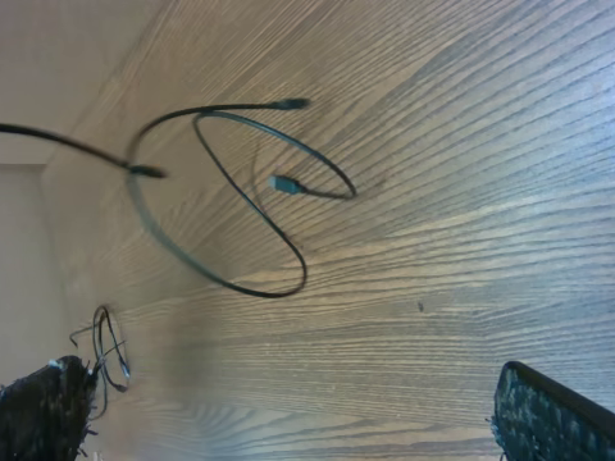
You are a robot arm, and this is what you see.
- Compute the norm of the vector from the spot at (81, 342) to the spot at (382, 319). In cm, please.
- 84.3 cm.
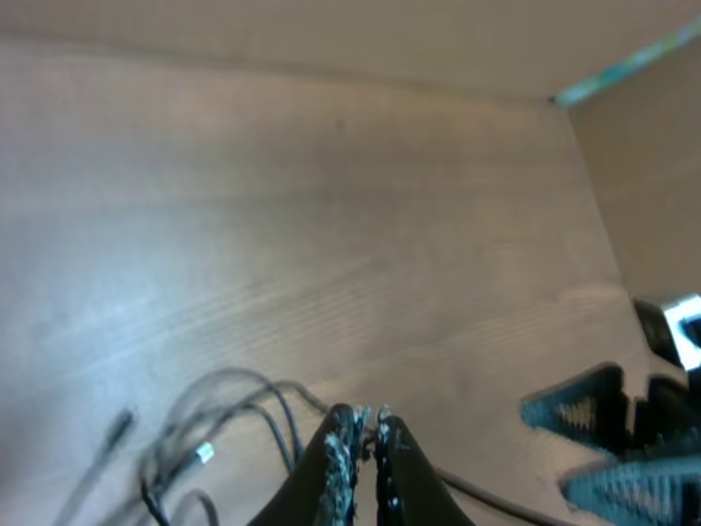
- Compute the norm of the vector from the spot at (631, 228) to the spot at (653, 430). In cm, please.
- 74.3 cm.
